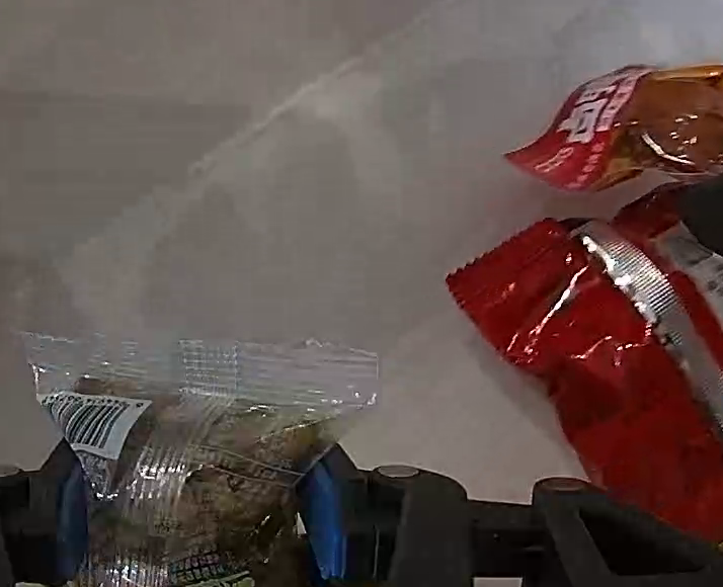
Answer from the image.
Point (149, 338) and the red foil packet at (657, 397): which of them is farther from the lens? Point (149, 338)
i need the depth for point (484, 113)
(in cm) About 22.2 cm
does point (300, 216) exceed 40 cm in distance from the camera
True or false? False
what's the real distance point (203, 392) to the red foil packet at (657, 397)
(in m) About 0.103 m
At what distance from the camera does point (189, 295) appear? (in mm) About 214 mm
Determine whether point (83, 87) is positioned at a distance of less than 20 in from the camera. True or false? True
